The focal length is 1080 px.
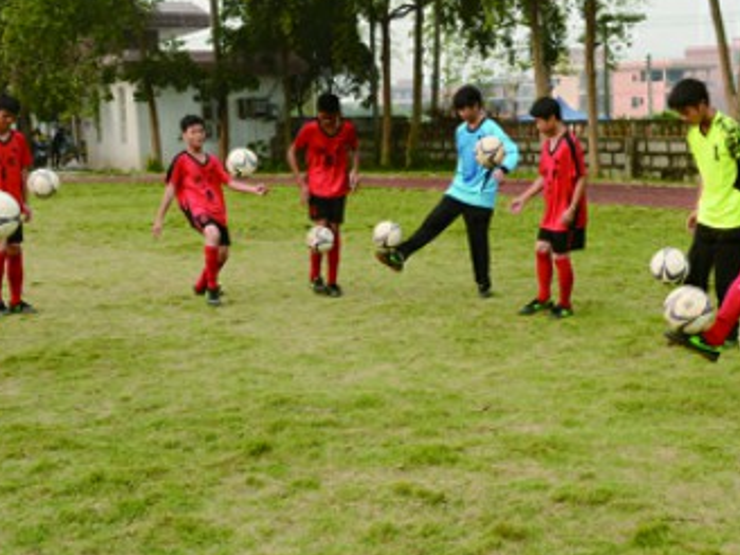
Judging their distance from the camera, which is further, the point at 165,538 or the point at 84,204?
the point at 84,204

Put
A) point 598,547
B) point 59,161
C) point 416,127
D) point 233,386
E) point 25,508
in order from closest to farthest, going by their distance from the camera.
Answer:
point 598,547 < point 25,508 < point 233,386 < point 416,127 < point 59,161

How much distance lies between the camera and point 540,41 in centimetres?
3105

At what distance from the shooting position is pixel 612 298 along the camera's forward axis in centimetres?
1109

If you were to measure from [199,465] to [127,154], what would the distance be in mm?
42419

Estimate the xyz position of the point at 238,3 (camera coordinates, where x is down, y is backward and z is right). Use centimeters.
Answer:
(-998, -3993, -476)

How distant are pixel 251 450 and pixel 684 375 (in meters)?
3.23

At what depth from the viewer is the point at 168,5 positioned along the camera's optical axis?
202 feet

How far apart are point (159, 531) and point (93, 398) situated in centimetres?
278

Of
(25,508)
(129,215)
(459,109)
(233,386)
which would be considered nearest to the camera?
(25,508)

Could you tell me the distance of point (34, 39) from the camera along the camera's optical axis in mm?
40328

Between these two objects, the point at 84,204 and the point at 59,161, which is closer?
the point at 84,204

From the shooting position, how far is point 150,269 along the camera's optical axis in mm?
14438

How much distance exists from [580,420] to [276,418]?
187cm

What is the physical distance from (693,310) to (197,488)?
3084 mm

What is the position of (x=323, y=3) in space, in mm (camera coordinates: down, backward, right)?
(-10052, -39949, -1661)

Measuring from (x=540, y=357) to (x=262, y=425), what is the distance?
2.62 metres

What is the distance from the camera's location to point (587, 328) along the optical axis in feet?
31.2

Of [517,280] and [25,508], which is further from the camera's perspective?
[517,280]

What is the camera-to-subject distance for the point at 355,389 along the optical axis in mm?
7483

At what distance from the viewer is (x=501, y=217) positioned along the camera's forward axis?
1982cm

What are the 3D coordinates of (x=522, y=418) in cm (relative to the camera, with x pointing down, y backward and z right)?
(86, -657, 93)

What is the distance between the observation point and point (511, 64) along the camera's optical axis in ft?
139
